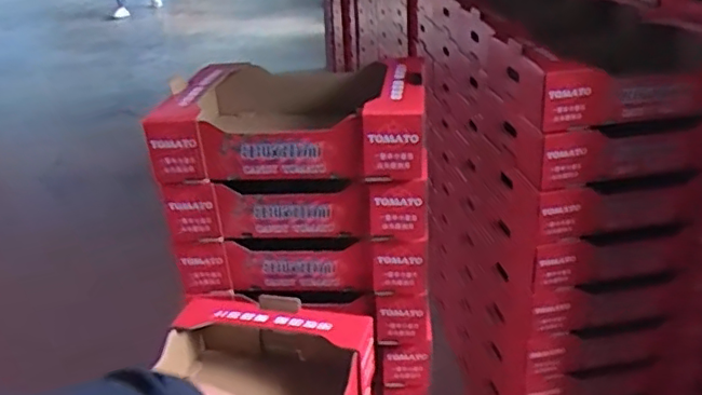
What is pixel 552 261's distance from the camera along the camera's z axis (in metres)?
1.163

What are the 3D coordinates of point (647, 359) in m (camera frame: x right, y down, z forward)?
(0.587, 0.322, 1.303)

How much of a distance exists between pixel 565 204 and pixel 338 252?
1.354 ft

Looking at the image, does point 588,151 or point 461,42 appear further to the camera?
point 461,42

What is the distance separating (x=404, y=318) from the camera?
41.97 inches

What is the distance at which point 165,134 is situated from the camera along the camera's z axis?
0.937 m

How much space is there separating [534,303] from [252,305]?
0.521 meters

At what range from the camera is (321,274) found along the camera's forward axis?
1036mm

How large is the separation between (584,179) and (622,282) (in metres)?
0.230

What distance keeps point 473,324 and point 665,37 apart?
2.644ft

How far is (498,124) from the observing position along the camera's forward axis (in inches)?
53.80

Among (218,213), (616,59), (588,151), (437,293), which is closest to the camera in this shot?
(218,213)

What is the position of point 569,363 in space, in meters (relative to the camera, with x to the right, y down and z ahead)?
(0.424, 0.321, 1.276)

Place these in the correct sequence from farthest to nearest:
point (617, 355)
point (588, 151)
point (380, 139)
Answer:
1. point (617, 355)
2. point (588, 151)
3. point (380, 139)

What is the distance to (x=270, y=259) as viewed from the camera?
1.042 meters

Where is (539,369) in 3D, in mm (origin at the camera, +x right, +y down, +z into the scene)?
(366, 334, 1278)

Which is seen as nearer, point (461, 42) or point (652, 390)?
point (652, 390)

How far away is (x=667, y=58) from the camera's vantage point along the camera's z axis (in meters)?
1.476

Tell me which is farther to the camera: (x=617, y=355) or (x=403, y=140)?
(x=617, y=355)

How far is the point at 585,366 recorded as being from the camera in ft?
4.218

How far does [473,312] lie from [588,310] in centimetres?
44.5

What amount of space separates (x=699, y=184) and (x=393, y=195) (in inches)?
22.70

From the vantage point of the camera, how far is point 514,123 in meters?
1.188
